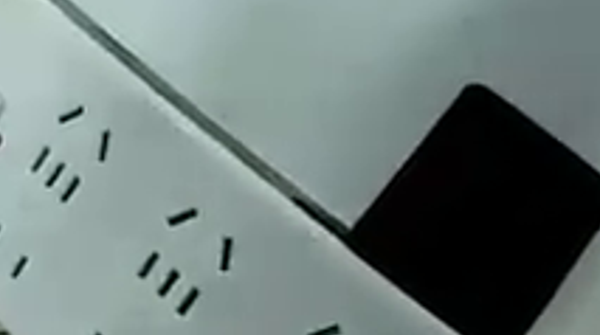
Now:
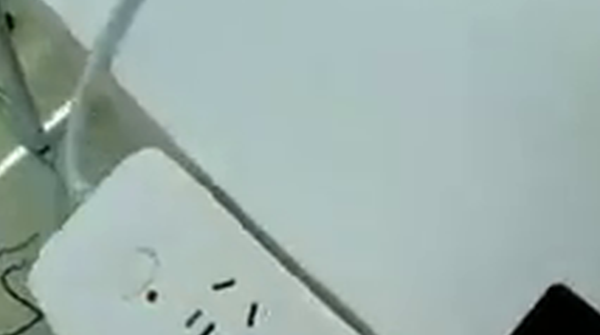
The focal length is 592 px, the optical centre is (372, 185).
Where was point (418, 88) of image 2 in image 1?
out of view
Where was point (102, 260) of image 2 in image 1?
out of view
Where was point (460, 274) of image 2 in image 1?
[354, 76]
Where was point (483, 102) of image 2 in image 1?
out of view
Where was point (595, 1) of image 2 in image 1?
out of view
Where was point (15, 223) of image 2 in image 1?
out of view
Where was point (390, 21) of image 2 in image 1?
out of view
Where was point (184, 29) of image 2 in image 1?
out of view
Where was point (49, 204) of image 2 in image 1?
out of view
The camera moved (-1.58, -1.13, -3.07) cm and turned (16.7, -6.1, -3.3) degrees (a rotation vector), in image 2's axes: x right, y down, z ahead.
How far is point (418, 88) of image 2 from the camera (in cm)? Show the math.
Match in image 1: out of view, so can't triangulate
Estimated depth: about 22.2 cm
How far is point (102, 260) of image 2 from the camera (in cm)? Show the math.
Match in image 1: out of view, so can't triangulate
Estimated depth: about 18.0 cm
